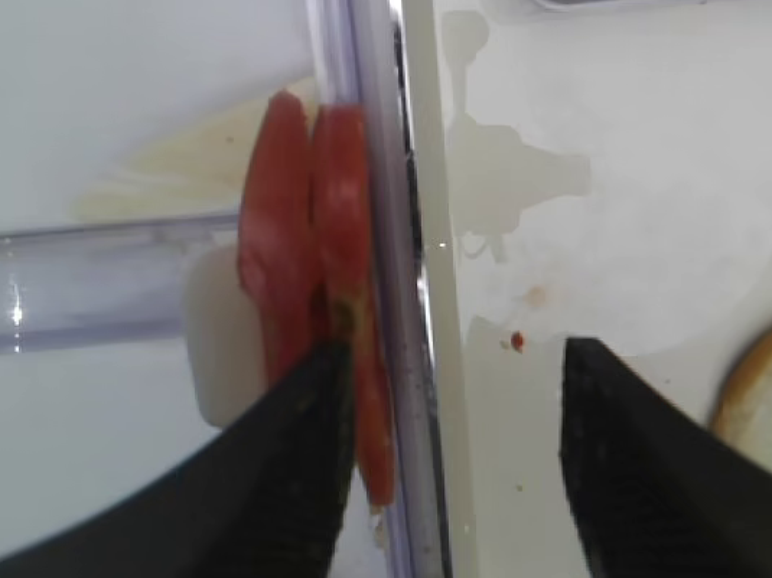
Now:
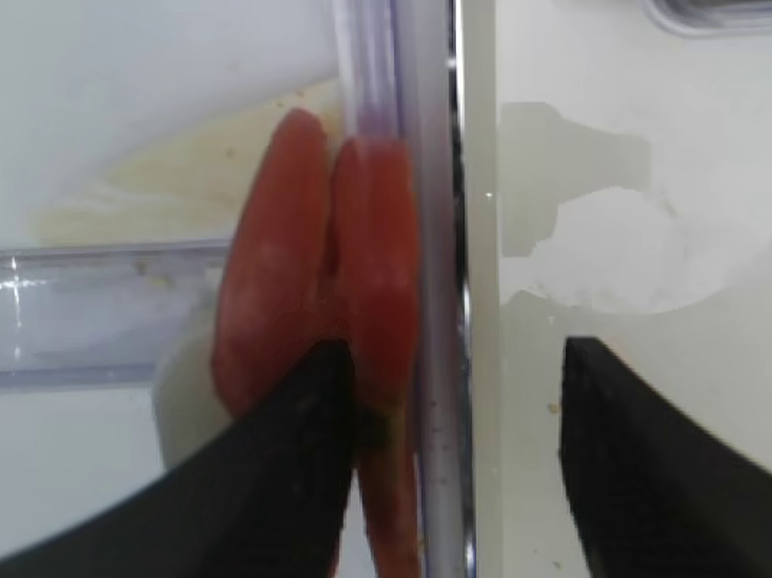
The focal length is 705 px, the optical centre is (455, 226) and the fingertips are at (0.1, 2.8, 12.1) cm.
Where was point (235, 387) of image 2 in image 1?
[255, 281]
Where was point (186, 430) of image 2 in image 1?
[212, 320]
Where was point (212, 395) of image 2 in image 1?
[238, 288]
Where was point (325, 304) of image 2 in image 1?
[308, 232]
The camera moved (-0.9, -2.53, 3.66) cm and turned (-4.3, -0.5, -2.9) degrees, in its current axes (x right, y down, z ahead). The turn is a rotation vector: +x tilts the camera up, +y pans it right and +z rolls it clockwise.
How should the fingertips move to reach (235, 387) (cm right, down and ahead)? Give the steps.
Same point in image 1: (255, 281)
Lens distortion: small
Corrected for the turn = (255, 281) rotated by (4.3, 0.5, 2.9) degrees = (261, 218)
Disparity in y = 218 − 387 = -169 px
Pixels from centre = 218 − 226 = -8 px
Depth = (focal length × move down − pixels from centre × move ahead) / disparity = (705 × (-2.53) − (-8) × 3.66) / (-169) = (-1783.65 − (-29.28)) / (-169) = -1754.37 / (-169) = 10.4 cm
Right of the camera = (x − centre x) × depth / focal length = (235 − 455) × 10.4 / 705 = -3.2 cm
Down from the camera = (y − centre y) × depth / focal length = (387 − 226) × 10.4 / 705 = 2.4 cm
Offset = (right, down, depth) − fingertips = (-3.2, 2.4, 10.4) − (0.1, 2.8, 12.1) = (-3.3, -0.4, -1.7) cm
If I closed now, would that point be between the fingertips? maybe
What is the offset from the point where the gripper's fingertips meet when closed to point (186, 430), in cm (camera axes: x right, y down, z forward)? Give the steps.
Same point in image 1: (212, 320)
Lens distortion: small
Corrected for the turn = (212, 320) rotated by (4.3, 0.5, 2.9) degrees = (217, 254)
Disparity in y = 254 − 430 = -176 px
Pixels from centre = 254 − 226 = 28 px
Depth = (focal length × move down − pixels from centre × move ahead) / disparity = (705 × (-2.53) − 28 × 3.66) / (-176) = (-1783.65 − 102.48) / (-176) = -1886.13 / (-176) = 10.7 cm
Right of the camera = (x − centre x) × depth / focal length = (186 − 455) × 10.7 / 705 = -4.1 cm
Down from the camera = (y − centre y) × depth / focal length = (430 − 226) × 10.7 / 705 = 3.1 cm
Offset = (right, down, depth) − fingertips = (-4.1, 3.1, 10.7) − (0.1, 2.8, 12.1) = (-4.2, 0.3, -1.4) cm
If I closed now, would that point be between the fingertips? maybe
